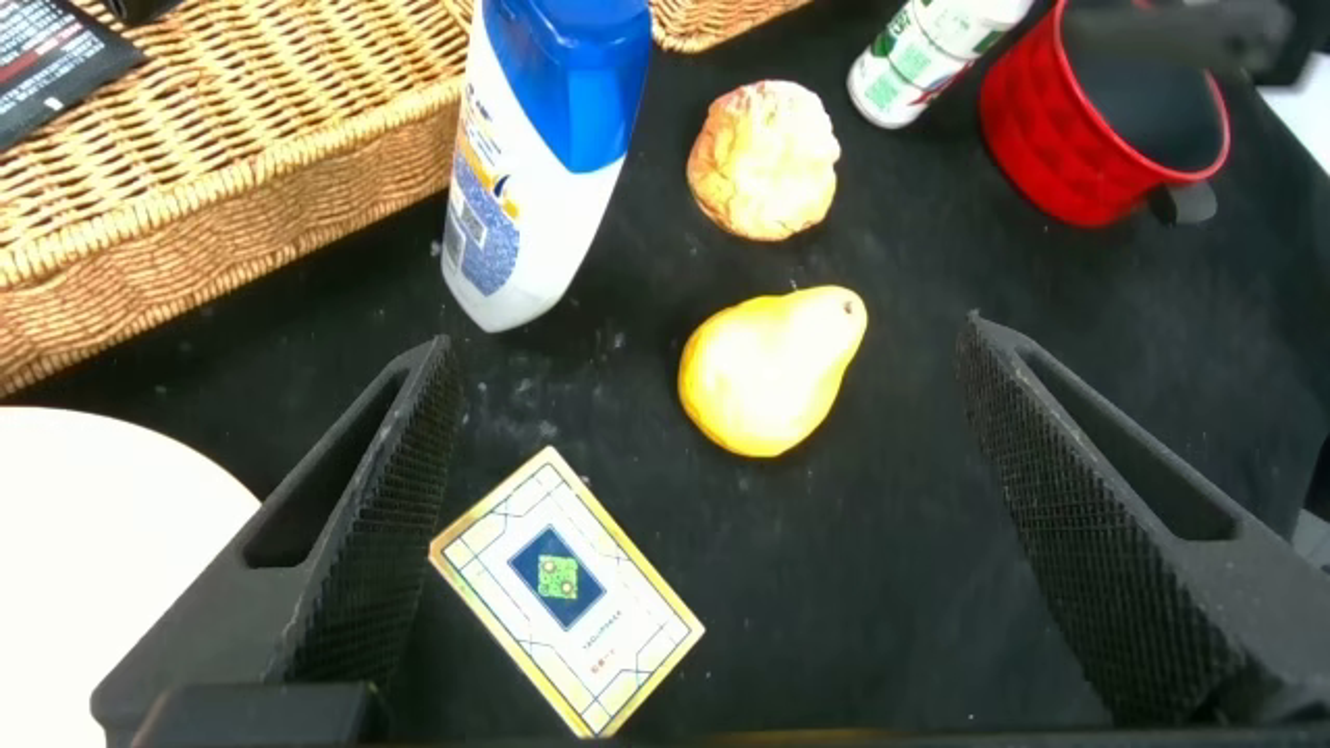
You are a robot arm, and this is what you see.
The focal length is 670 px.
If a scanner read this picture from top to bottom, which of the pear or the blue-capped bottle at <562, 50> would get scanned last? The pear
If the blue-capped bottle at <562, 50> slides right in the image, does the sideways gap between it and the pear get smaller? Yes
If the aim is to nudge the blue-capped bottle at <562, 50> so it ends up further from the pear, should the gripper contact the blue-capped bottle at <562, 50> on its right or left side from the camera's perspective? Right
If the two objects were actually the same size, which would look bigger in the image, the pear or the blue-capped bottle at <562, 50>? The blue-capped bottle
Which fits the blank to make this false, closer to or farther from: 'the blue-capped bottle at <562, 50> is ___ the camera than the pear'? Farther from
